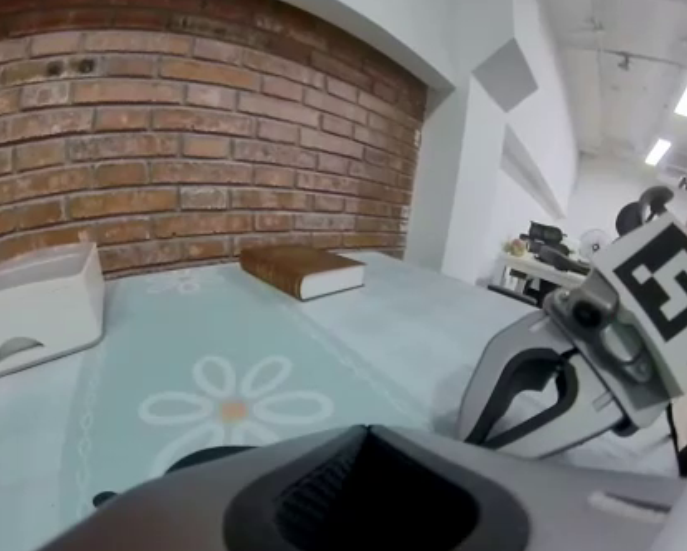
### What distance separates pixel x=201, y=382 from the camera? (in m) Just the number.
0.20

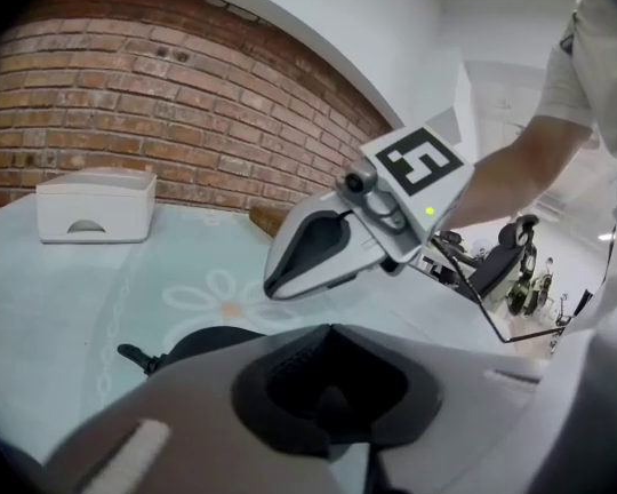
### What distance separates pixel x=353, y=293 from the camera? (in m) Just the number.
0.29

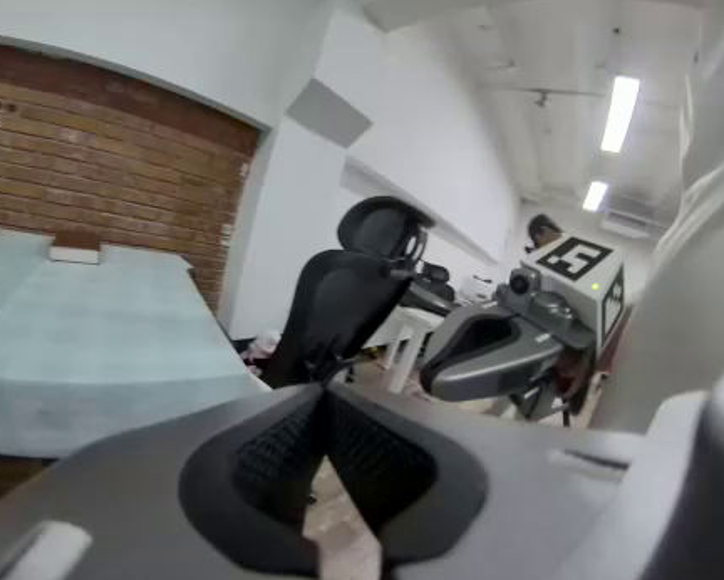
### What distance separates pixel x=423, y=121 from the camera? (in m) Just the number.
1.63

